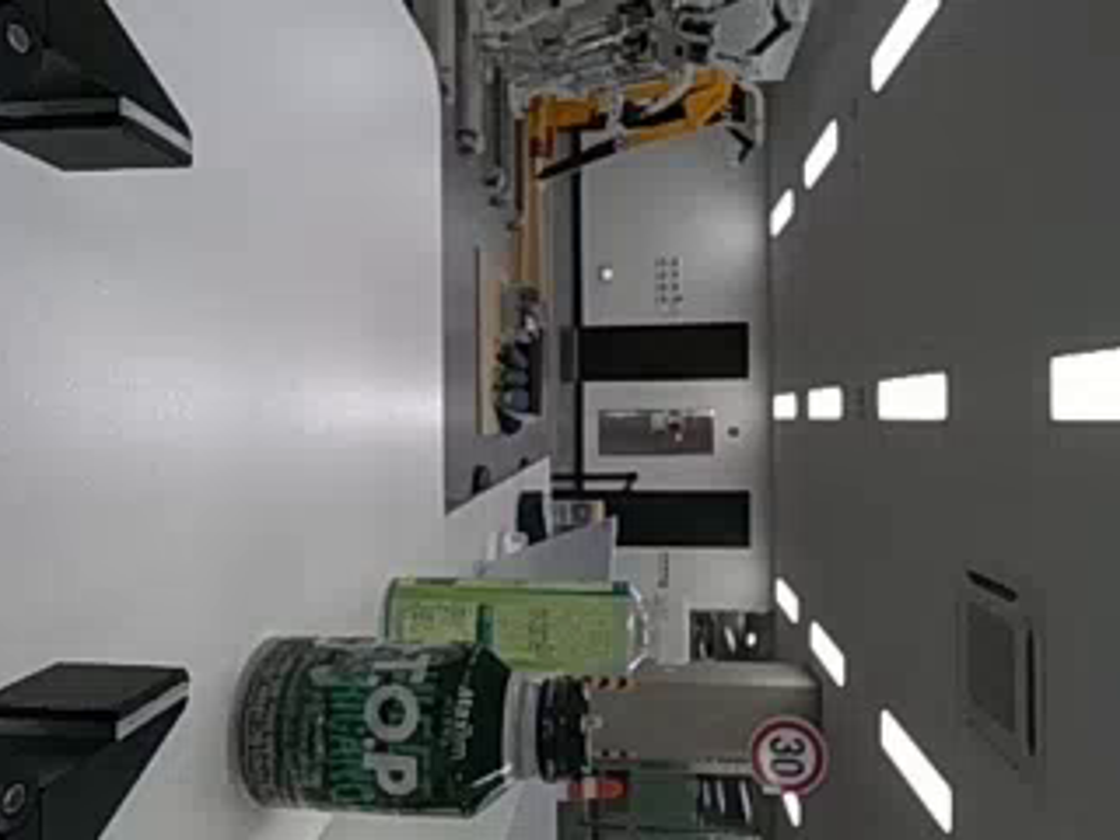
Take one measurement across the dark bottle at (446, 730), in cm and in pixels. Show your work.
Actual size ≈ 13.3 cm
Edges: (236, 721), (585, 736)
Size in pixels = √((585 - 236)² + (736 - 721)²) = 349 px
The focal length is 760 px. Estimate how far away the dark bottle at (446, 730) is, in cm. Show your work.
Depth = focal length · actual size / size in pixels = 760 · 13.3 / 349 = 29.0 cm
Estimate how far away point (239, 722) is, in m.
0.299
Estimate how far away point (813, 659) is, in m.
8.513
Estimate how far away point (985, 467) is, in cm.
407.8
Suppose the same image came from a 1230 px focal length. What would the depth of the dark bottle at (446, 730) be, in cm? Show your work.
Depth = focal length · actual size / size in pixels = 1230 · 13.3 / 349 = 46.9 cm
